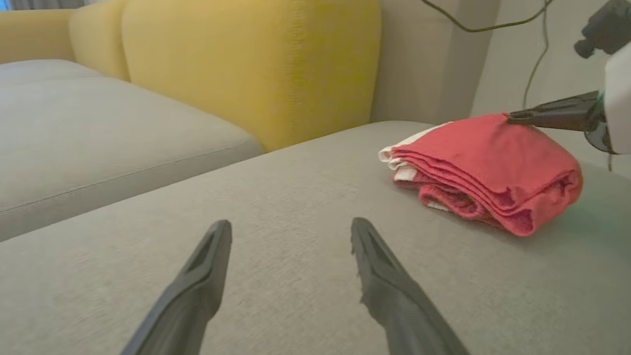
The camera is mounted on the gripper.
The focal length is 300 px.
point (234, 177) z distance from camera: 377 mm.
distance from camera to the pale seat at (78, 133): 551 mm.
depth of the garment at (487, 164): 322 mm.
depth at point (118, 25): 1245 mm.
